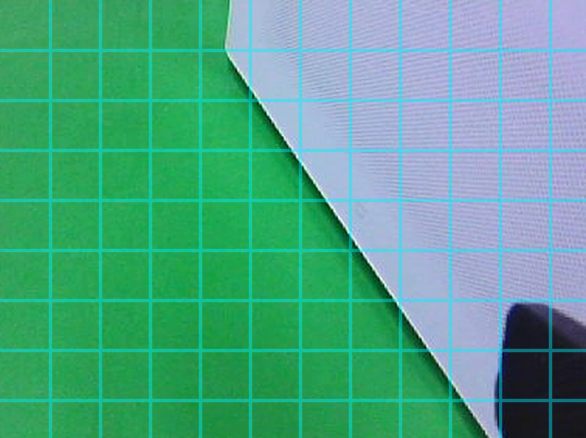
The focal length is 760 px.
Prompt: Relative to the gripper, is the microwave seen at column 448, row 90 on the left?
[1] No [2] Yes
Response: [1]

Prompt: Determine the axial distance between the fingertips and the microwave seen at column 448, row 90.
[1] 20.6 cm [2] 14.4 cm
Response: [1]

